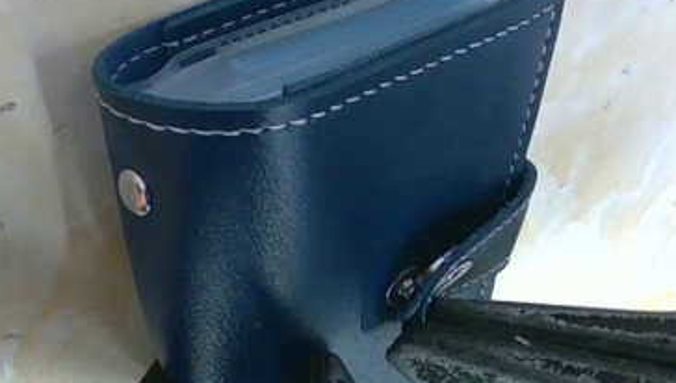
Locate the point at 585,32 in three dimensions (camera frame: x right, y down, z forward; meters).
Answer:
(0.051, -0.033, 0.178)

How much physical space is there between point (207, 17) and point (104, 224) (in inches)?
1.41

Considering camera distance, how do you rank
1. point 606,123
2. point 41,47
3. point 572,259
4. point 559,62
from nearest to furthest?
point 41,47, point 559,62, point 606,123, point 572,259

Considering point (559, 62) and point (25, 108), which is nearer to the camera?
point (25, 108)

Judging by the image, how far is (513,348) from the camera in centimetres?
13.5

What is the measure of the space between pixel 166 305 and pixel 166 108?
34mm

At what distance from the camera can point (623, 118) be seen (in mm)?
207

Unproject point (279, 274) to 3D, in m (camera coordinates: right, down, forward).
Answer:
(-0.009, 0.012, 0.117)

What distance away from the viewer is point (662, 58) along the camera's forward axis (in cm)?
20.3

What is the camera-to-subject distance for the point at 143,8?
0.110m

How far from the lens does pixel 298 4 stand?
0.121m

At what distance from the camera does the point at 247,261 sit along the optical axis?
11.2 cm

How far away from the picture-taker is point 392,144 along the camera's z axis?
118 millimetres

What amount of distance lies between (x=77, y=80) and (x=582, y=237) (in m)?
0.158

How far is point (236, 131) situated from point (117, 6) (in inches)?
1.01

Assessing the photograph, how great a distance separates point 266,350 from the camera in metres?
0.125

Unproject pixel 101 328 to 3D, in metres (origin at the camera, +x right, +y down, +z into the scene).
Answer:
(-0.041, 0.023, 0.133)

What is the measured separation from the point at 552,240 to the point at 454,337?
8.5 cm

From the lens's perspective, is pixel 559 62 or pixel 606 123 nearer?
pixel 559 62

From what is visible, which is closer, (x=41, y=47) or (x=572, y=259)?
(x=41, y=47)

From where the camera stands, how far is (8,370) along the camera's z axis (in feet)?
0.409

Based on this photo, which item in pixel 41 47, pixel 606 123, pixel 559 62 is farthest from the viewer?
pixel 606 123

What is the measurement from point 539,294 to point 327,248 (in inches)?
4.86
